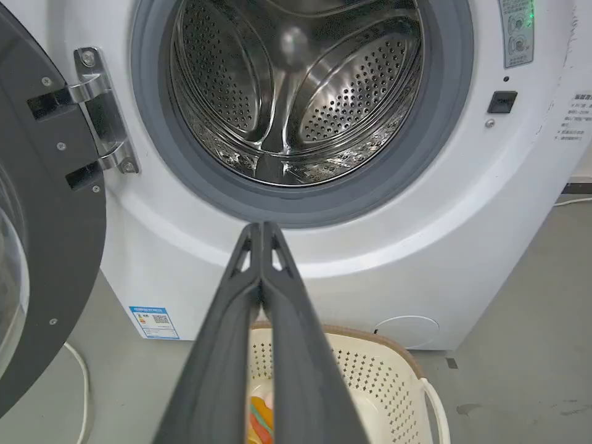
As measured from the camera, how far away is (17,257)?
0.21 m

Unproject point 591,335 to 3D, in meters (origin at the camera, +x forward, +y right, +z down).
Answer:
(0.641, 0.603, 0.233)

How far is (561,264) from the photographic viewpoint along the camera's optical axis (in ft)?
2.59

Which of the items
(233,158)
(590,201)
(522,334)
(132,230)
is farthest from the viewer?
(590,201)

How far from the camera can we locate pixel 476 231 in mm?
390

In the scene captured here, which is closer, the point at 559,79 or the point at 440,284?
the point at 559,79

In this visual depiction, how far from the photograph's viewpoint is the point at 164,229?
40.8cm

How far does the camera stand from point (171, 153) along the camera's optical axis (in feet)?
1.12

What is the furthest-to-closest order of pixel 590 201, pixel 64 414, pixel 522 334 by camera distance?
1. pixel 590 201
2. pixel 522 334
3. pixel 64 414

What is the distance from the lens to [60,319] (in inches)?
12.33

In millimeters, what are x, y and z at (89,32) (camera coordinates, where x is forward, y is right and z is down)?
(261, -200, -184)

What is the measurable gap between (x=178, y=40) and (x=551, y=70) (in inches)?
14.46

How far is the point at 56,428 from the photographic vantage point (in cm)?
48.5

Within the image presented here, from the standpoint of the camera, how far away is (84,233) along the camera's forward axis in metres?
0.31

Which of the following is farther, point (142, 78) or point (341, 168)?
point (341, 168)

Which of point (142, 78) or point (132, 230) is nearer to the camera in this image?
point (142, 78)

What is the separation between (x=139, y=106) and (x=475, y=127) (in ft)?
1.19

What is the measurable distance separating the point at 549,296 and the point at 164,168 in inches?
33.64

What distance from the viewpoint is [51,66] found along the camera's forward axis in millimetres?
232

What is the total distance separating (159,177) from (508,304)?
767 mm

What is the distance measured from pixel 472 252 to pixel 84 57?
509 mm

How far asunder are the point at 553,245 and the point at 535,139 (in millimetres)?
698

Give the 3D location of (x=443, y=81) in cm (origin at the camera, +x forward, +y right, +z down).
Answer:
(29.5, 14.0, -13.6)
